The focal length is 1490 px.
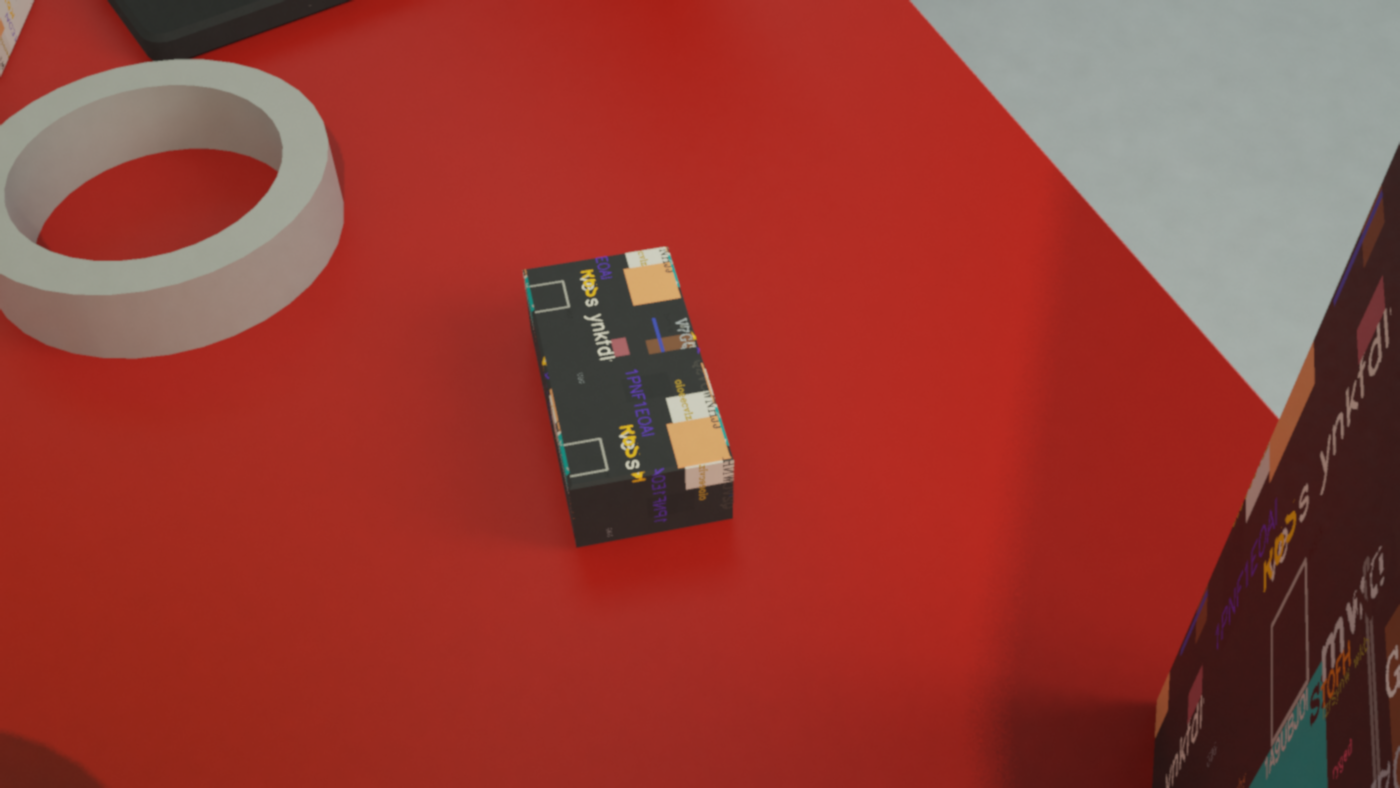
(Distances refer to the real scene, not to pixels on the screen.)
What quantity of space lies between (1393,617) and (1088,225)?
271mm

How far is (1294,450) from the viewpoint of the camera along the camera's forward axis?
24.3cm

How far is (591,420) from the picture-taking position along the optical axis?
35.5 centimetres

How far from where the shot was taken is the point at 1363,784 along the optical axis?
0.176 meters

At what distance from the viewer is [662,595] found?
1.151 feet

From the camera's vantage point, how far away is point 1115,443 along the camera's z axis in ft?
1.247

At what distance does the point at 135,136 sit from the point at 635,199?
15.4 cm

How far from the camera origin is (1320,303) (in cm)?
173.4

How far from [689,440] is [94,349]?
16.9cm

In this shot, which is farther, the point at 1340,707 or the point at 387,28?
the point at 387,28

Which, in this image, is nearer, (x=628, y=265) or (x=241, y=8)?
(x=628, y=265)

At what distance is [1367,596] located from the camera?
188 millimetres

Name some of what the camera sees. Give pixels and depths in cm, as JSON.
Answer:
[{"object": "box", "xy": [628, 397], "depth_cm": 36.0}]

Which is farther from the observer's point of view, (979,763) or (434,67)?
(434,67)

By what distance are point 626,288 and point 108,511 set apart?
140mm

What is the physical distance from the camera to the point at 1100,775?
319mm

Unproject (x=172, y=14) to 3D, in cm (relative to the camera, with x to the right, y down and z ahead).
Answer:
(-17.3, -12.4, 48.8)

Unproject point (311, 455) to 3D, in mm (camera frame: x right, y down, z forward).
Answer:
(-99, 16, 380)
